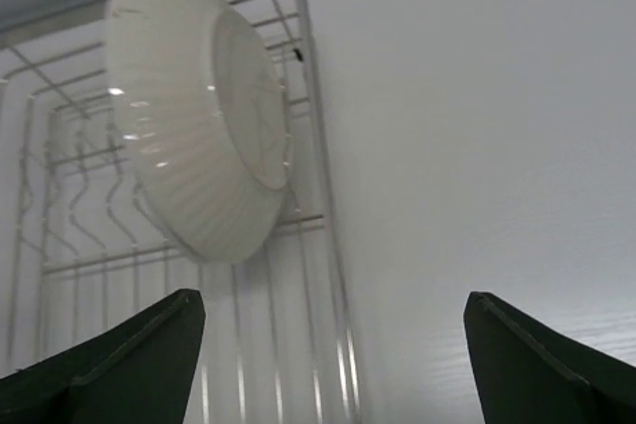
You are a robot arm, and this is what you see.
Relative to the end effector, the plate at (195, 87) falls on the left.
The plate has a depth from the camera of 31 cm.
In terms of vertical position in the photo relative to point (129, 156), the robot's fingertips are further down.
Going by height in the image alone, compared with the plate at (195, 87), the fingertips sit lower.
